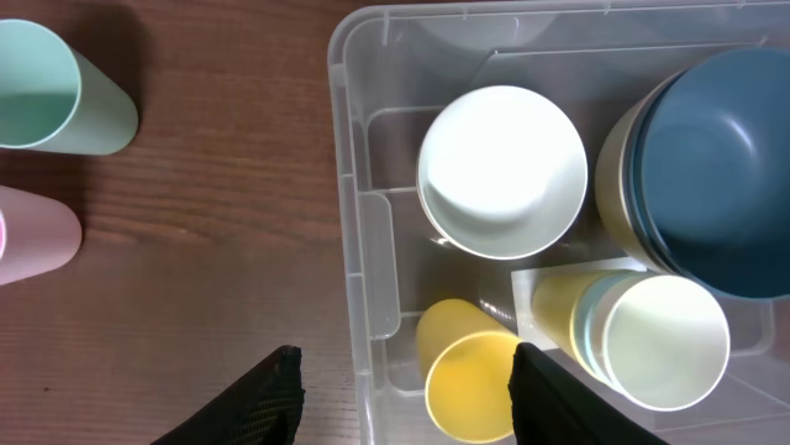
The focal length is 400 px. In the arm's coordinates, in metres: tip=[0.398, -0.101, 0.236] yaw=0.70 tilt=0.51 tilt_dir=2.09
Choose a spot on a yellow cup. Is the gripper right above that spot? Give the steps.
Yellow cup: at (475, 414)
Going straight down, the gripper lands at: (373, 296)
Error right in the picture ≈ 0.062 m
Error up in the picture ≈ -0.072 m
Picture right, in the arm's axes = (cos(yaw), sin(yaw)) = (cos(0.70), sin(0.70)) = (0.765, 0.644)
Picture up, in the arm's axes = (-sin(yaw), cos(yaw)) = (-0.644, 0.765)
Move = error right × picture right + error up × picture up = 0.062 × (0.765, 0.644) + (-0.072) × (-0.644, 0.765) = (0.094, -0.015) m
Target = tip + move = (0.398, -0.101) + (0.094, -0.015) = (0.492, -0.116) m
Distance to move = √(0.094² + (-0.015)²) = 0.095 m
Lined up (within 0.02 m)? 0.095 ≥ 0.02, so no
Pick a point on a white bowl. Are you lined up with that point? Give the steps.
White bowl: at (503, 160)
Going straight down, the gripper lands at: (373, 296)
Error right in the picture ≈ 0.108 m
Error up in the picture ≈ 0.095 m
Picture right, in the arm's axes = (cos(yaw), sin(yaw)) = (cos(0.70), sin(0.70)) = (0.765, 0.644)
Picture up, in the arm's axes = (-sin(yaw), cos(yaw)) = (-0.644, 0.765)
Move = error right × picture right + error up × picture up = 0.108 × (0.765, 0.644) + 0.095 × (-0.644, 0.765) = (0.021, 0.142) m
Target = tip + move = (0.398, -0.101) + (0.021, 0.142) = (0.419, 0.041) m
Distance to move = √(0.021² + 0.142²) = 0.144 m
Lined up (within 0.02 m)? 0.144 ≥ 0.02, so no
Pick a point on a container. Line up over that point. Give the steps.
Container: at (601, 50)
Going straight down, the gripper lands at: (373, 296)
Error right in the picture ≈ 0.152 m
Error up in the picture ≈ 0.157 m
Picture right, in the arm's axes = (cos(yaw), sin(yaw)) = (cos(0.70), sin(0.70)) = (0.765, 0.644)
Picture up, in the arm's axes = (-sin(yaw), cos(yaw)) = (-0.644, 0.765)
Move = error right × picture right + error up × picture up = 0.152 × (0.765, 0.644) + 0.157 × (-0.644, 0.765) = (0.015, 0.218) m
Target = tip + move = (0.398, -0.101) + (0.015, 0.218) = (0.413, 0.117) m
Distance to move = √(0.015² + 0.218²) = 0.219 m
Lined up before the move (within 0.02 m)? 0.219 ≥ 0.02, so no
